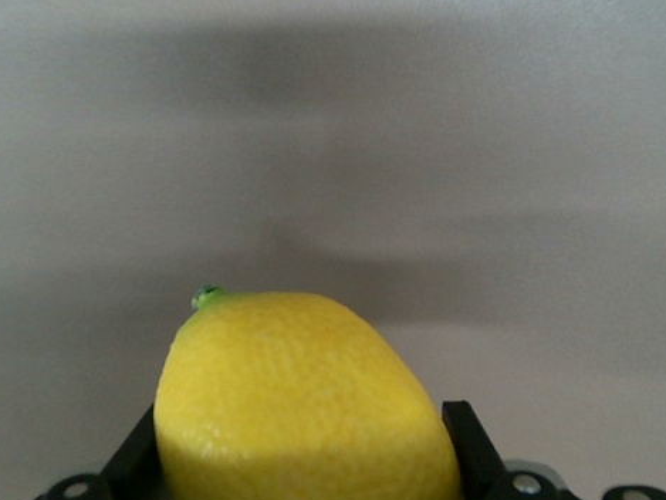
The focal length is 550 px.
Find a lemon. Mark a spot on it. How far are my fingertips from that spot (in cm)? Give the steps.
Where the fingertips would meet: at (314, 415), depth: about 16.4 cm
Lemon: at (304, 441), depth: about 11.2 cm
Ahead = object depth - fingertip depth = 11.2 - 16.4 = -5.2 cm
Right of the fingertips: about 0.1 cm
Down from the fingertips: about -1.4 cm
Distance = sqrt(ahead^2 + right^2 + down^2) = sqrt((-5.2)^2 + 0.1^2 + (-1.4)^2) = 5.4 cm
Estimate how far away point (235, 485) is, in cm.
11.1
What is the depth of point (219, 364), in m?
0.128
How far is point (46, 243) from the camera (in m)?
0.246
